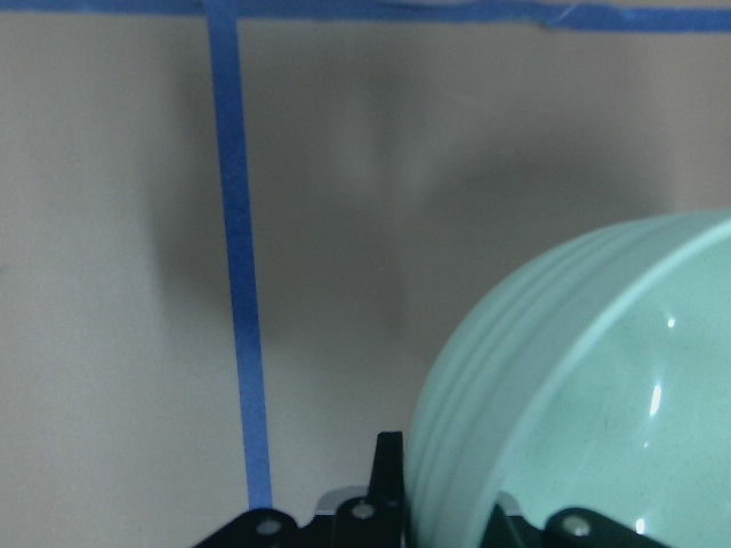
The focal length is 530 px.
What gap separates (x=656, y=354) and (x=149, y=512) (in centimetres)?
20.2

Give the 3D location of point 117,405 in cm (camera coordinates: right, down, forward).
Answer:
(-9.8, 5.1, 20.6)

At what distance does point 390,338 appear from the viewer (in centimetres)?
22.3

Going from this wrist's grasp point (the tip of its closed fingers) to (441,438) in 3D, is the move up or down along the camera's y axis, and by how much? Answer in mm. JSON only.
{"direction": "up", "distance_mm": 23}

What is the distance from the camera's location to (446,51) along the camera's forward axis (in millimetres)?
204

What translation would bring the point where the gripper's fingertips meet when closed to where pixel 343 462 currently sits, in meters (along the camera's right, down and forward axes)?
(-0.023, 0.024, 0.070)

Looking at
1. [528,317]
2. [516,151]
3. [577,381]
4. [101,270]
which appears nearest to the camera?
[528,317]

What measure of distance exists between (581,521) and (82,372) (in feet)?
0.59

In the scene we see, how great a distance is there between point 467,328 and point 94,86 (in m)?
0.15

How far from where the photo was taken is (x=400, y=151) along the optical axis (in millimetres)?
208

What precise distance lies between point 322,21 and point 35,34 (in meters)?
0.10

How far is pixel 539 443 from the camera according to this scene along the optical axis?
17.1cm

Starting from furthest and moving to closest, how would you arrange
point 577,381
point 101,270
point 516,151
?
point 516,151
point 101,270
point 577,381

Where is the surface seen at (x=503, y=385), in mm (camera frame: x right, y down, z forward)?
(26, 21, 103)

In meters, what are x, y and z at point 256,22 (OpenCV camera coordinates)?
(-0.040, -0.090, 0.188)

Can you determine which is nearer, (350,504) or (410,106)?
(350,504)

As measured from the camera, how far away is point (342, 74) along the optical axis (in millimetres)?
198

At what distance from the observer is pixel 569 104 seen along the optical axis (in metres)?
0.22

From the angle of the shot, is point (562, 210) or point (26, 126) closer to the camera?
point (26, 126)

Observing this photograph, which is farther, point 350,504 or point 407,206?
point 407,206

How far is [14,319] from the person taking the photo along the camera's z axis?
7.58 inches

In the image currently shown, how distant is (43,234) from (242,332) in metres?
0.08

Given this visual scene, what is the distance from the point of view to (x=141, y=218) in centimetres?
19.5

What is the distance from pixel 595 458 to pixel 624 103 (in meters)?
0.15

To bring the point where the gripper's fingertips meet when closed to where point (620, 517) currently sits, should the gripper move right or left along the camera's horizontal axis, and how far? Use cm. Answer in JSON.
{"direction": "right", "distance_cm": 7.2}

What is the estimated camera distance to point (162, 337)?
20.5cm

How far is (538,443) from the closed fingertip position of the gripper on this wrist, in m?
0.04
